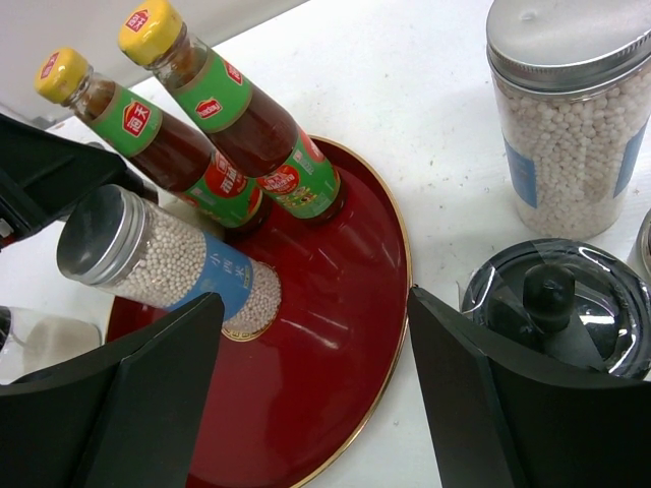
how far away is the yellow-capped sauce bottle seen at <249, 127> from the camera in this shot
1: 23.9 cm 2: 80.8 cm 3: 43.9 cm 4: 13.0 cm
1
I'd like to know the width of the bead-filled jar seen at <123, 246>.
1: 2.6 cm 2: 11.9 cm 3: 5.5 cm
3
Can u tell how long the bead-filled jar seen at <123, 246> is
1: 15.3 cm 2: 24.0 cm
1
What depth does the camera see the bead-filled jar seen at <123, 246> at?
1: 3.3 cm 2: 6.1 cm 3: 11.2 cm 4: 20.7 cm
4
